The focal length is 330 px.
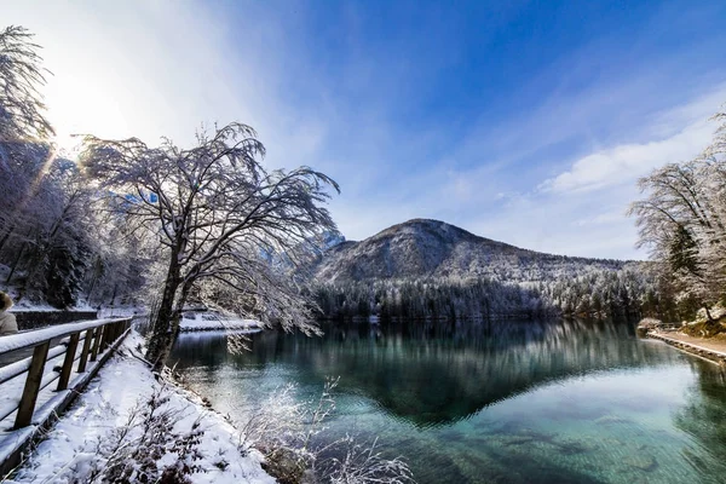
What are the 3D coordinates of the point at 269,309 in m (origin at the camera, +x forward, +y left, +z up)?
(10.05, 2.83, -2.03)

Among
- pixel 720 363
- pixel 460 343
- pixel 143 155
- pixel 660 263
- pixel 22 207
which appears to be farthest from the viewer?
pixel 460 343

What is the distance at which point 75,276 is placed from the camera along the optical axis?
32406 mm

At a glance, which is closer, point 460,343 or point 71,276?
point 71,276

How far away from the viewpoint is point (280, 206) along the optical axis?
9.56 meters

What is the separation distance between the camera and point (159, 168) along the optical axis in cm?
885

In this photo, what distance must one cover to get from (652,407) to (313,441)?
15.1 meters

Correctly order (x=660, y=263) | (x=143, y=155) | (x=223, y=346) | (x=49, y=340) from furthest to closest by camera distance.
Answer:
1. (x=223, y=346)
2. (x=660, y=263)
3. (x=143, y=155)
4. (x=49, y=340)

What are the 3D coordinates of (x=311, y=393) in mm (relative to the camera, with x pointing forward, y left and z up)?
(18391, 2840, -8386)

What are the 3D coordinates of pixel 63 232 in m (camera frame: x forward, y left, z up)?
(25.25, 22.71, 0.69)

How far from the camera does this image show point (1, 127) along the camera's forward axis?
11312 mm

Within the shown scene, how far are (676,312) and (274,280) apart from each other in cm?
5606

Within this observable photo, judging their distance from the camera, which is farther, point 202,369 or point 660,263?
point 660,263

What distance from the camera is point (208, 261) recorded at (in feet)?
34.6

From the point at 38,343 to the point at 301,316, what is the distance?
7.25 metres

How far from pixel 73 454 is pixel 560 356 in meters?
35.1

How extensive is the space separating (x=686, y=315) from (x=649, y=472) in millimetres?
33812

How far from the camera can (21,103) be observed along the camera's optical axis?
39.3 ft

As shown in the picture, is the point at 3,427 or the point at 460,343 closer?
the point at 3,427

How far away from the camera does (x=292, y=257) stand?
10.5 m

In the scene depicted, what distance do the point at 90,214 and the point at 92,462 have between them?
982 cm

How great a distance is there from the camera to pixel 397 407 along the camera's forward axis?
16.3m

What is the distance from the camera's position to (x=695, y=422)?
41.7 ft
